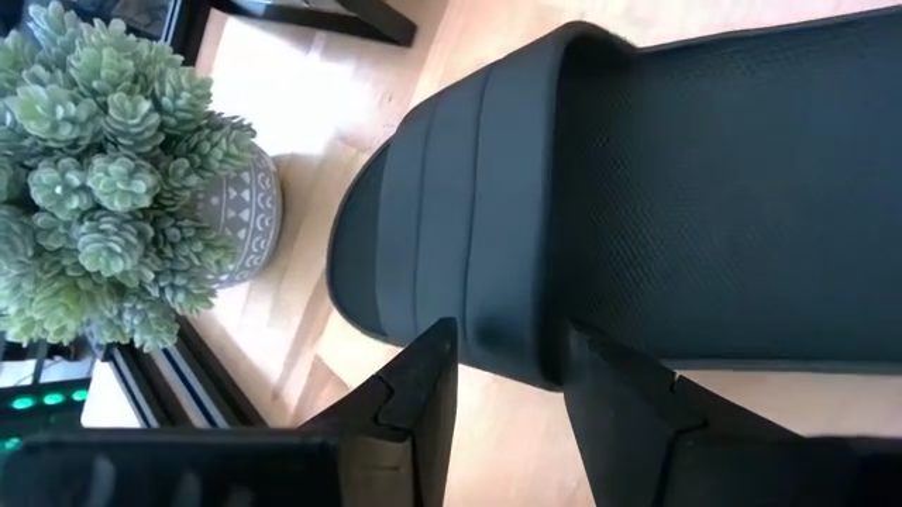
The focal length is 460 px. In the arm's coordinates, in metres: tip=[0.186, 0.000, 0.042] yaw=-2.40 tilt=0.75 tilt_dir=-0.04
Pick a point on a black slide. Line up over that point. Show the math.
Black slide: pixel (640, 190)
Going straight down, the gripper lands at: (506, 337)
Error right in the picture ≈ 0.027 m
Error up in the picture ≈ 0.042 m
Picture right, in the arm's axes = (cos(yaw), sin(yaw)) = (cos(-2.40), sin(-2.40)) = (-0.737, -0.675)
Picture up, in the arm's axes = (-sin(yaw), cos(yaw)) = (0.675, -0.737)
Move = error right · picture right + error up · picture up = 0.027 · (-0.737, -0.675) + 0.042 · (0.675, -0.737) = (0.008, -0.049) m
Target = tip + move = (0.186, 0.000) + (0.008, -0.049) = (0.194, -0.049) m
Distance to move = √(0.008² + (-0.049)²) = 0.050 m
Lined up already (within 0.02 m)? 0.050 ≥ 0.02, so no
